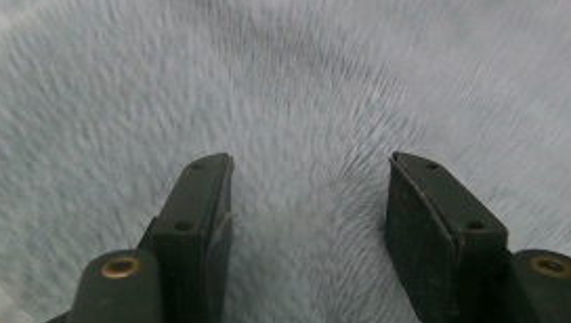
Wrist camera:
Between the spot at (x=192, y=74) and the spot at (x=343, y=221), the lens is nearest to the spot at (x=343, y=221).
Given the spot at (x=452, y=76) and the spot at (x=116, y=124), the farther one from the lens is the spot at (x=452, y=76).
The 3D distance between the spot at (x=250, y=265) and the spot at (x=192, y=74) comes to 6.9 cm.
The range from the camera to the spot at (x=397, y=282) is 10.8 cm.
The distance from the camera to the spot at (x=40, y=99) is 13.0 cm.
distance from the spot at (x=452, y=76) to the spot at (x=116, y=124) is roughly 11.7 cm
